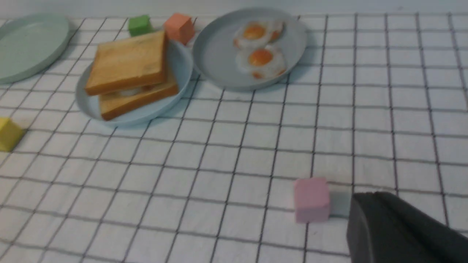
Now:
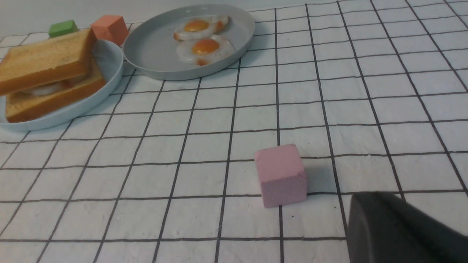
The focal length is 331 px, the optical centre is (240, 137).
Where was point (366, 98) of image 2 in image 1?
[390, 131]
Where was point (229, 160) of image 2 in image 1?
[272, 176]
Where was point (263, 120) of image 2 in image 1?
[302, 142]
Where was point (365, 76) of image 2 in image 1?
[393, 108]
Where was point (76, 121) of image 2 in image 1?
[154, 121]
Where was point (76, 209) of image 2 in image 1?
[158, 202]
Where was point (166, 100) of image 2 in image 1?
[225, 110]
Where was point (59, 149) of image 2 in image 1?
[142, 147]
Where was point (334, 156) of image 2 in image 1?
[354, 185]
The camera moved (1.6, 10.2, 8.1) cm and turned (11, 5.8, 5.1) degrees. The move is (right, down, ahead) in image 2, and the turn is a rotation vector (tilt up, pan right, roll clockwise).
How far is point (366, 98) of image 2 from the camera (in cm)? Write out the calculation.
Same point in image 1: (390, 131)
Lens distortion: small
Without the rotation = (390, 131) rotated by (-11, -5.8, -5.1) degrees = (354, 182)
Disparity in y = 182 − 98 = 84 px
Pixels from centre = 182 − 137 = 45 px
Depth = (focal length × move down − pixels from centre × move ahead) ÷ disparity = (331 × 10.2 − 45 × 8.1) ÷ 84 = (3376.2 − 364.5) ÷ 84 = 3011.7 ÷ 84 = 35.9 cm
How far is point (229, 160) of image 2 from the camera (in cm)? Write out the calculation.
Same point in image 1: (272, 176)
Lens distortion: small
Without the rotation = (272, 176) rotated by (-11, -5.8, -5.1) degrees = (245, 241)
Disparity in y = 241 − 160 = 81 px
Pixels from centre = 241 − 137 = 104 px
Depth = (focal length × move down − pixels from centre × move ahead) ÷ disparity = (331 × 10.2 − 104 × 8.1) ÷ 81 = (3376.2 − 842.4) ÷ 81 = 2533.8 ÷ 81 = 31.3 cm
